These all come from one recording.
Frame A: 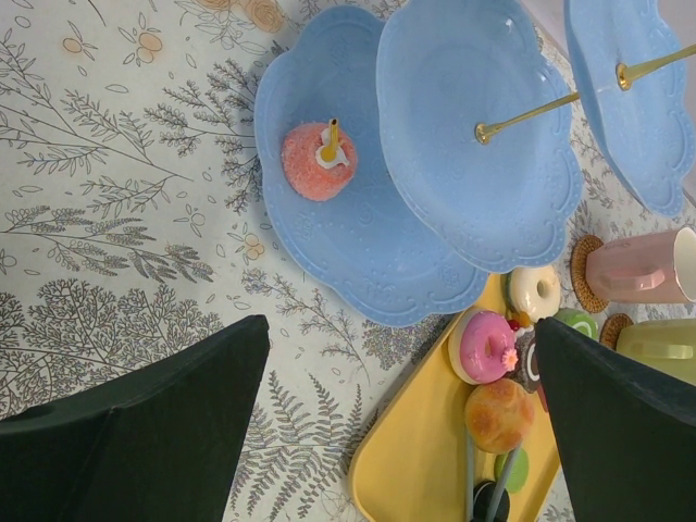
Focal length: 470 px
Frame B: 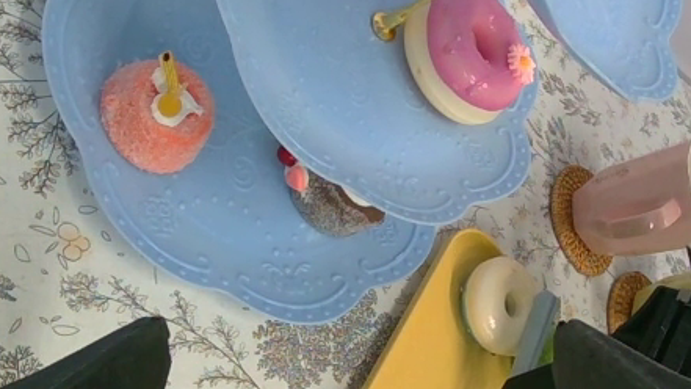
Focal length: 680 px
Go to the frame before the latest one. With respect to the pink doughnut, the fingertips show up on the left side of the frame.
